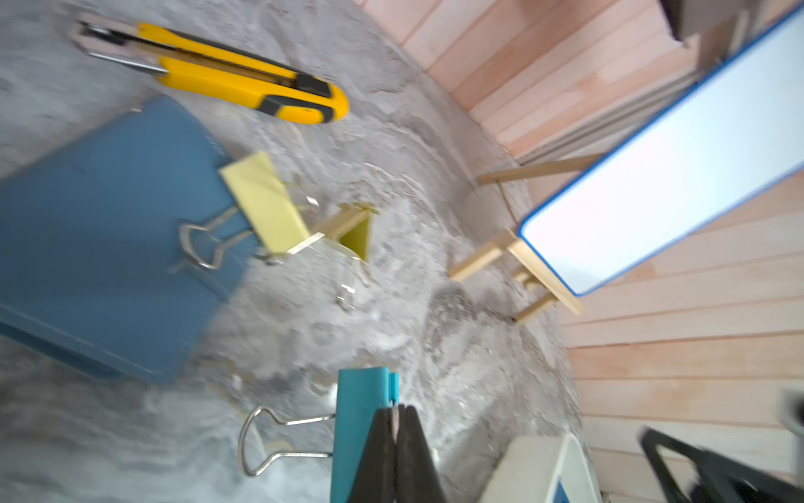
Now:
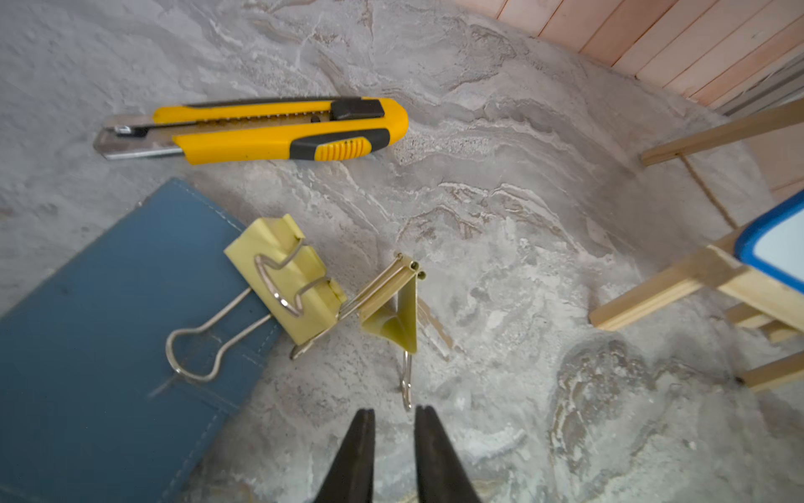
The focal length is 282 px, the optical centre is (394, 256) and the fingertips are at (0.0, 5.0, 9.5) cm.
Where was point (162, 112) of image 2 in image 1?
[147, 28]
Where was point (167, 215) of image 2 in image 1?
[162, 127]
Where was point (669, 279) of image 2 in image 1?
[486, 248]
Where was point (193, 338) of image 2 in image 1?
[199, 234]
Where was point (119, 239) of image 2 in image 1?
[121, 136]
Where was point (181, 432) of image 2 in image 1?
[192, 305]
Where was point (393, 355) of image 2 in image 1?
[333, 279]
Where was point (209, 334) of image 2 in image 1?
[209, 234]
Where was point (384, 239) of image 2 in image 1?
[327, 194]
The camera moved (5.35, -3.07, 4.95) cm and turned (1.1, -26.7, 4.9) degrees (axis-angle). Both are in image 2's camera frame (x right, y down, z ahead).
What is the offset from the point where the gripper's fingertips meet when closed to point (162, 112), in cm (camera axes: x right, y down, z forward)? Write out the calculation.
Match in image 1: (147, 28)
Lens distortion: small
With the camera's turn undone = (147, 28) rotated by (-1.1, 26.7, -4.9) degrees = (310, 99)
Shift in x = 310 − 162 = 148 px
Pixels from centre = 310 − 394 = -84 px
Depth = (focal length × move right − pixels from centre × move ahead) ÷ shift = (282 × 5.35 − (-84) × 4.95) ÷ 148 = (1508.7 − (-415.8)) ÷ 148 = 1924.5 ÷ 148 = 13.0 cm
Right of the camera ≈ -10.7 cm
Down from the camera ≈ -6.3 cm
From the fingertips = (right, down, depth) − fingertips = (-10.7, -6.3, 13.0) − (0.0, 5.0, 9.5) = (-10.7, -11.3, 3.5) cm
Would the fingertips close on that exact spot? no
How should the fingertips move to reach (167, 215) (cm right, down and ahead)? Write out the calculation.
Match in image 1: (162, 127)
Lens distortion: small
With the camera's turn undone = (162, 127) rotated by (-1.1, 26.7, -4.9) degrees = (324, 171)
Shift in x = 324 − 167 = 157 px
Pixels from centre = 324 − 394 = -70 px
Depth = (focal length × move right − pixels from centre × move ahead) ÷ shift = (282 × 5.35 − (-70) × 4.95) ÷ 157 = (1508.7 − (-346.5)) ÷ 157 = 1855.2 ÷ 157 = 11.8 cm
Right of the camera = (x − centre x) × depth ÷ focal length = (167 − 394) × 11.8 ÷ 282 = -9.5 cm
Down from the camera = (y − centre y) × depth ÷ focal length = (215 − 256) × 11.8 ÷ 282 = -1.7 cm
From the fingertips = (right, down, depth) − fingertips = (-9.5, -1.7, 11.8) − (0.0, 5.0, 9.5) = (-9.5, -6.7, 2.3) cm
Would the fingertips close on that exact spot? no
